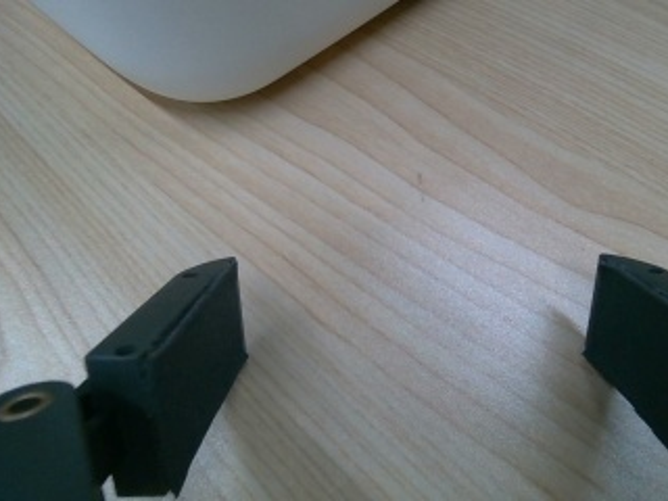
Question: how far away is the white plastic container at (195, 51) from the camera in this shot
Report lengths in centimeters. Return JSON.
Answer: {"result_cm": 12.2}

